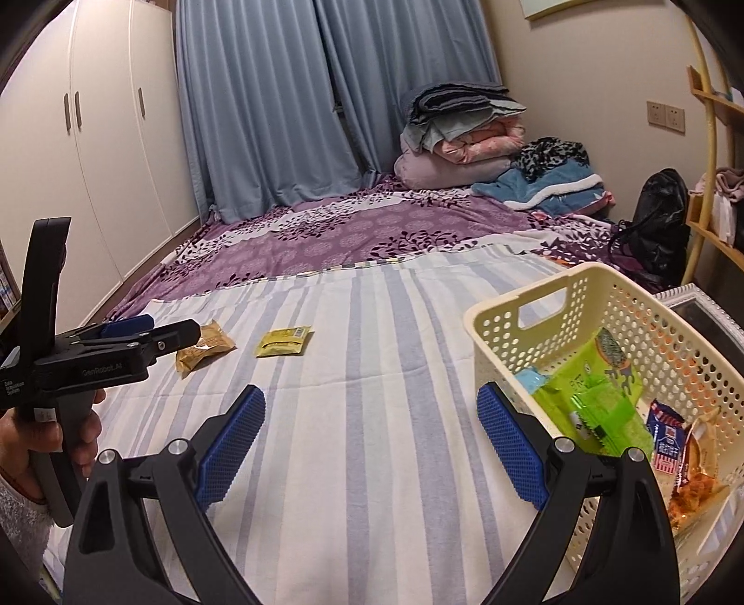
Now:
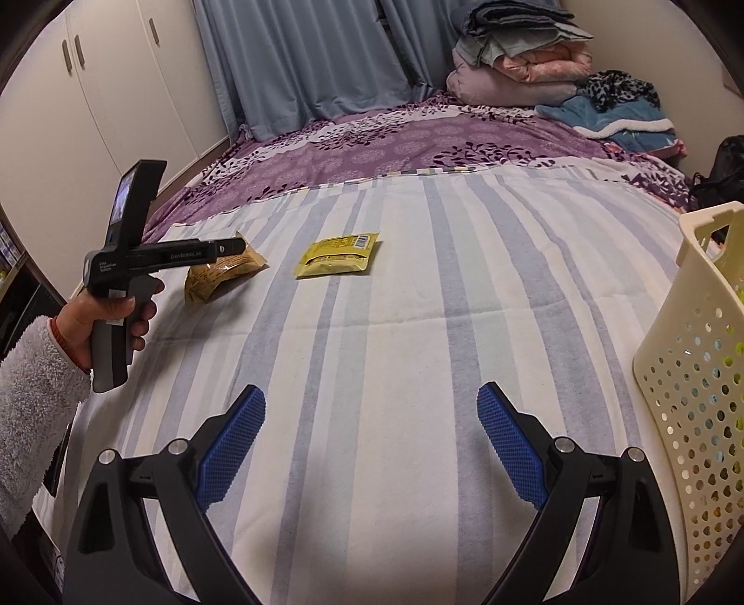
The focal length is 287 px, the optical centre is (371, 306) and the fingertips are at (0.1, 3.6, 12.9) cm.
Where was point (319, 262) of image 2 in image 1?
[271, 347]
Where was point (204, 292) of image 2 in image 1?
[191, 363]
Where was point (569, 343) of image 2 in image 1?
[424, 392]
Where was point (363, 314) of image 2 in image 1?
[297, 380]
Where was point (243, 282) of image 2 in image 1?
[219, 358]
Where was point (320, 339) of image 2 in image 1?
[270, 396]
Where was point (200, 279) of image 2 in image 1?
[188, 354]
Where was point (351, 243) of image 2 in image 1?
[292, 334]
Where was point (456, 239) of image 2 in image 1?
[363, 328]
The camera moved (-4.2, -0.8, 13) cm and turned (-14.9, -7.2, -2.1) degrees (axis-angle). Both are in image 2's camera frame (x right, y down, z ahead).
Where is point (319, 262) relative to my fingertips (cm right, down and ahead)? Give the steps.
In image 1: (271, 347)
Lens distortion: too large to triangulate
Depth by eye: about 26.3 cm
Right of the camera = (x - centre x) * depth / focal length = (319 - 371) * 26.3 / 287 = -4.8 cm
Down from the camera = (y - centre y) * depth / focal length = (262 - 306) * 26.3 / 287 = -4.0 cm
Offset = (right, down, depth) - fingertips = (-4.8, -4.0, 26.3) - (0.1, 3.6, 12.9) = (-4.9, -7.6, 13.4) cm
Between the fingers? no
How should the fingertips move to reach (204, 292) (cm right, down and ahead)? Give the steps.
In image 1: (191, 363)
Lens distortion: too large to triangulate
Depth by eye: about 28.2 cm
Right of the camera: about -18.6 cm
Down from the camera: about -1.6 cm
Offset = (right, down, depth) - fingertips = (-18.6, -1.6, 28.2) - (0.1, 3.6, 12.9) = (-18.7, -5.2, 15.3) cm
Between the fingers? no
